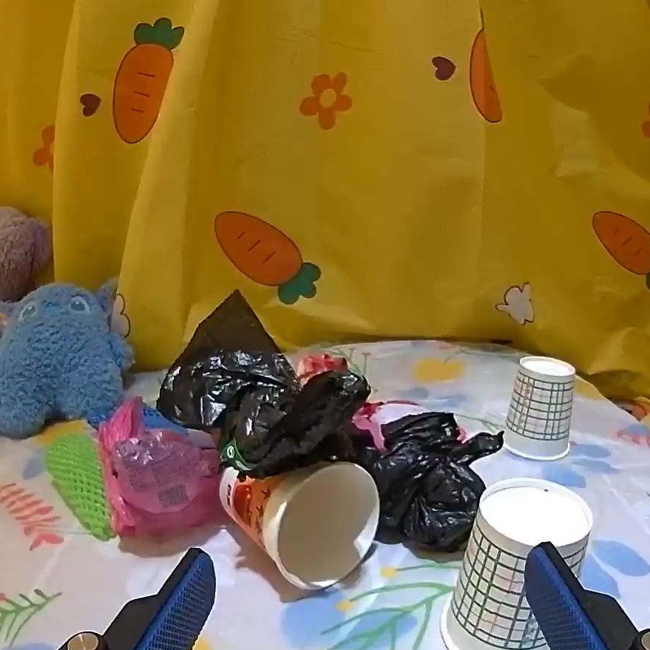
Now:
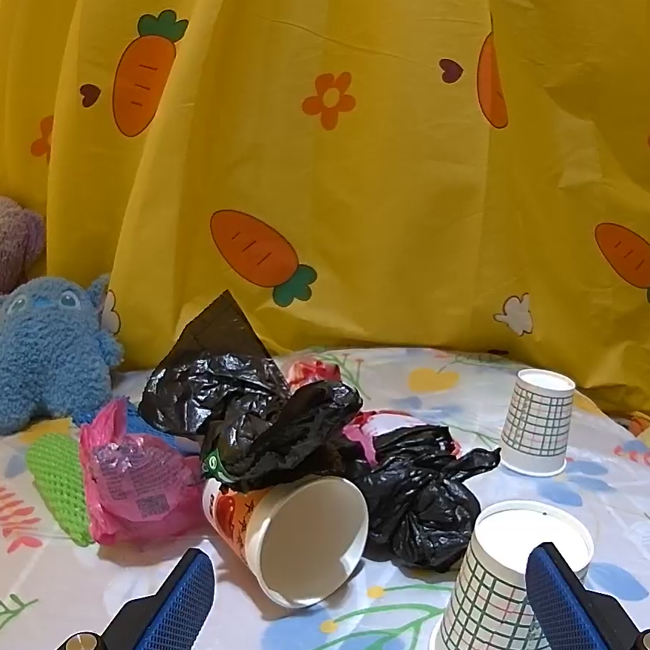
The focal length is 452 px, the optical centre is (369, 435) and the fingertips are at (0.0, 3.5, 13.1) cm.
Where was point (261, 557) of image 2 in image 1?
[279, 541]
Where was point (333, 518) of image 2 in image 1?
[346, 502]
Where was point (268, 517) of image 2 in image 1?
[284, 501]
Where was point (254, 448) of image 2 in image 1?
[270, 435]
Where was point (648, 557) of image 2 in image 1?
out of view
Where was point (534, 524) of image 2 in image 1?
[536, 501]
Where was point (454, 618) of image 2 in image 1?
[463, 592]
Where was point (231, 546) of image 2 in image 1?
[249, 532]
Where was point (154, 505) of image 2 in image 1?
[174, 496]
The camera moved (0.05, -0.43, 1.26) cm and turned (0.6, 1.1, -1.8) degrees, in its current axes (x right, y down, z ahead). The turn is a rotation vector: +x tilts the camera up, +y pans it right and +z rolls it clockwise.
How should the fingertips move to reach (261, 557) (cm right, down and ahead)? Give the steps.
Same point in image 1: (279, 541)
Lens distortion: too large to triangulate
Depth by eye ≈ 19.7 cm
Right of the camera ≈ -4.9 cm
Down from the camera ≈ 5.6 cm
From the fingertips = (right, down, depth) - fingertips = (-4.9, 5.6, 19.7) - (0.0, 3.5, 13.1) = (-4.9, 2.1, 6.6) cm
Would closing now pinch that exact spot? no
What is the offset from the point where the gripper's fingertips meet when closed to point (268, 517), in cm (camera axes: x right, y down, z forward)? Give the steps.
Same point in image 1: (284, 501)
Lens distortion: small
Without the rotation = (284, 501) rotated by (-0.6, -1.1, 1.8) degrees = (273, 503)
Shift in y = 503 - 517 = -14 px
Pixels from centre = 503 - 435 = 68 px
Depth = (focal length * move down - pixels from centre * move ahead) / shift = (452 * (-0.43) - 68 * 1.26) / (-14) = (-194.36 - 85.68) / (-14) = -280.04 / (-14) = 20.0 cm
Right of the camera = (x - centre x) * depth / focal length = (268 - 369) * 20.0 / 452 = -4.5 cm
Down from the camera = (y - centre y) * depth / focal length = (517 - 435) * 20.0 / 452 = 3.6 cm
From the fingertips = (right, down, depth) - fingertips = (-4.5, 3.6, 20.0) - (0.0, 3.5, 13.1) = (-4.5, 0.1, 6.9) cm
Would closing now pinch that exact spot? no
